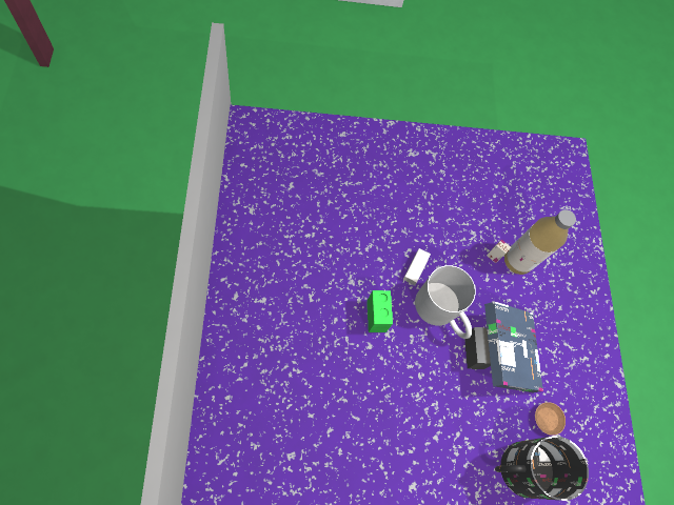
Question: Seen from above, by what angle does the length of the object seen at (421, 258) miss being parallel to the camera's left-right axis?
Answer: Around 63 deg

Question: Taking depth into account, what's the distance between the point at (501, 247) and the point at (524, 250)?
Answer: Around 45 millimeters

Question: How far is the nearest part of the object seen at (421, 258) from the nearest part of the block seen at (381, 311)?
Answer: Around 57 millimeters

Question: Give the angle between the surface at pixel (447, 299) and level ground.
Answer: Around 0 deg

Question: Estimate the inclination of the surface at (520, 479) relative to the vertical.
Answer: Around 0 deg

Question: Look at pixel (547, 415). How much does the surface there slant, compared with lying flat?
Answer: Around 1 deg

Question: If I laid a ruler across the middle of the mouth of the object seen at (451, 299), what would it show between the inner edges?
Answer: Around 83 millimeters

